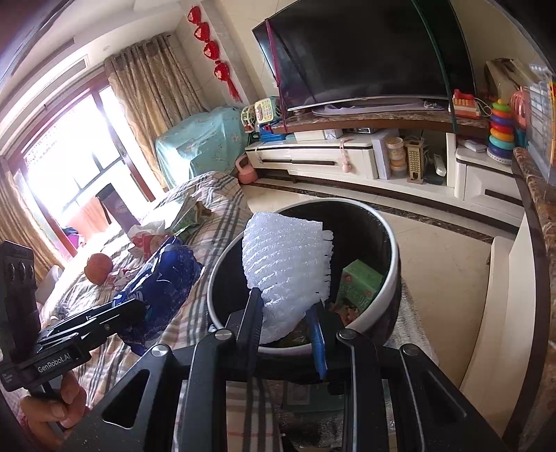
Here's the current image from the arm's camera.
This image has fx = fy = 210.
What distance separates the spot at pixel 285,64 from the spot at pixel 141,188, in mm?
2152 mm.
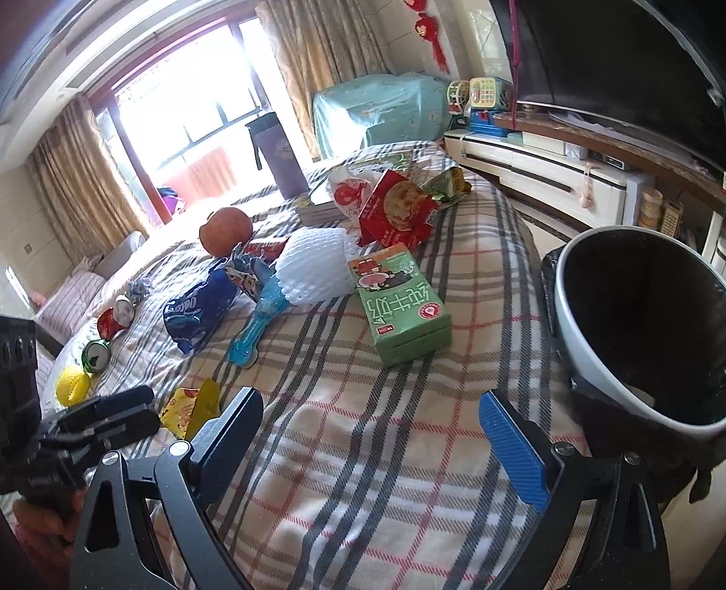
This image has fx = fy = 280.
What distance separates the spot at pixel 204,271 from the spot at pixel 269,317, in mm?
268 mm.
